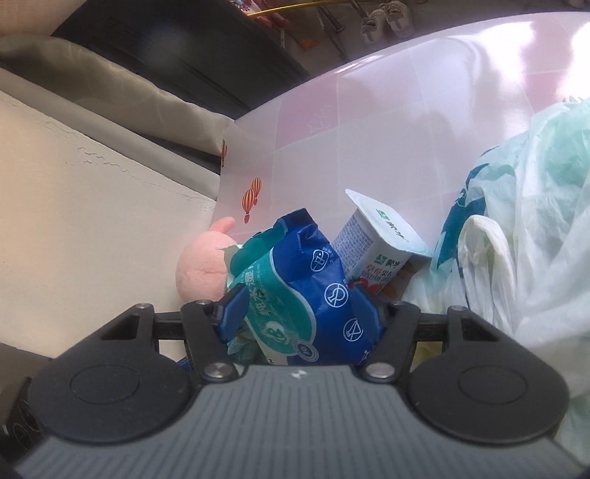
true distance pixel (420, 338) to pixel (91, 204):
36.6 cm
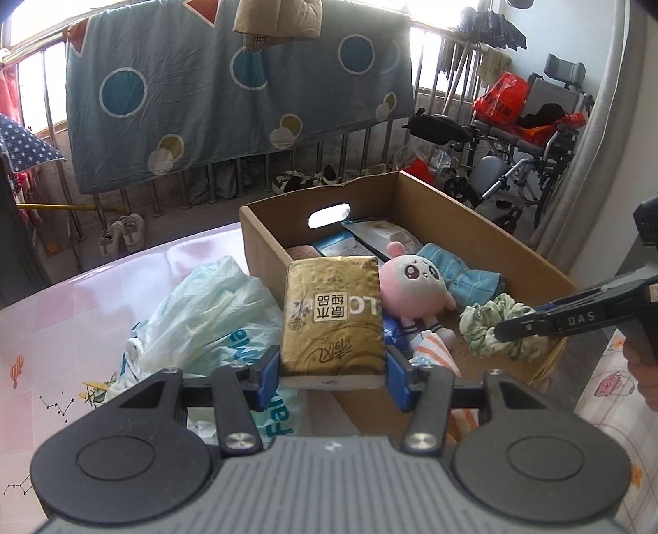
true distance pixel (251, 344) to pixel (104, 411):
20.2 cm
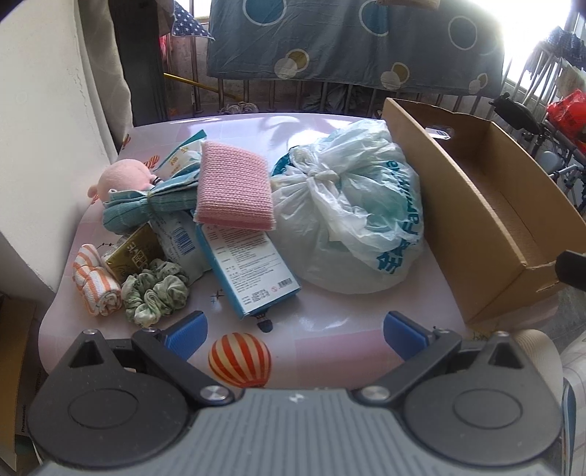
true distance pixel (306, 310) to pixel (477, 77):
183.5 cm
